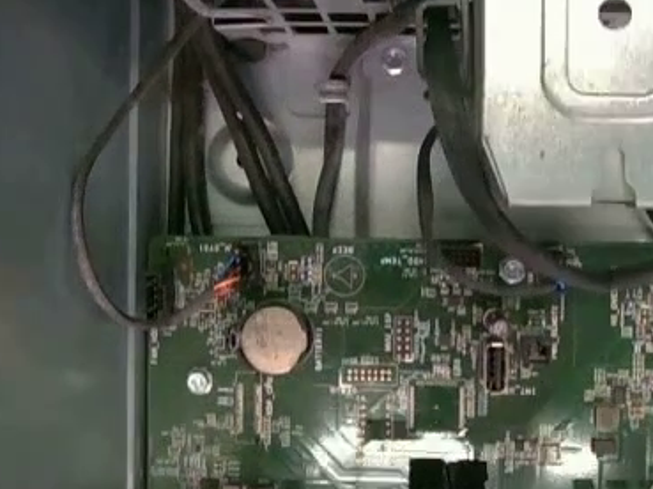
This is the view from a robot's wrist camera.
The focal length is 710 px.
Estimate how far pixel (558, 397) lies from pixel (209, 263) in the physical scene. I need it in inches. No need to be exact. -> 4in
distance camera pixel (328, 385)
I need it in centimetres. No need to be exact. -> 22cm
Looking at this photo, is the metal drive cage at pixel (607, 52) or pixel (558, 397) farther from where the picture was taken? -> pixel (558, 397)
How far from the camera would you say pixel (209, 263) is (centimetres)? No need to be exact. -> 22cm
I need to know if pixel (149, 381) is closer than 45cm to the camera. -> yes
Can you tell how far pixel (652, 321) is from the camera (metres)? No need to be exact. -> 0.20m
